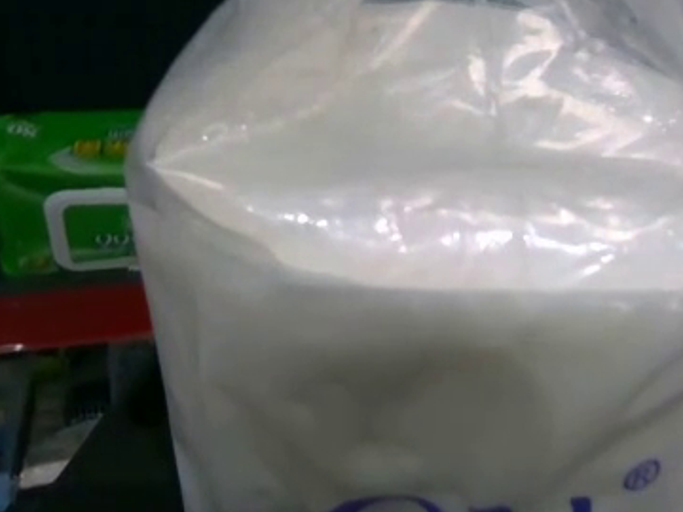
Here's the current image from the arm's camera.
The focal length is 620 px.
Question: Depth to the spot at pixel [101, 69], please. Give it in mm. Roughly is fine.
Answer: 609

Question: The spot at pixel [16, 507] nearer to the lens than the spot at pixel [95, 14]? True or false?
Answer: False.

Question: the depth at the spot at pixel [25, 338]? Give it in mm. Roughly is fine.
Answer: 417

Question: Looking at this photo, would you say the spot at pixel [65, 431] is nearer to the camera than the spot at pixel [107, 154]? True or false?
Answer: False.

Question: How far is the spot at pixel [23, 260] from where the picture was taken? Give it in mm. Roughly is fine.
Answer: 400

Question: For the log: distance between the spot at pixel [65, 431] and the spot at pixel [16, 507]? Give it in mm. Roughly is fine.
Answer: 88

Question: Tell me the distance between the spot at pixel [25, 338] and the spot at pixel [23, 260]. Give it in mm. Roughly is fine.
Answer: 54

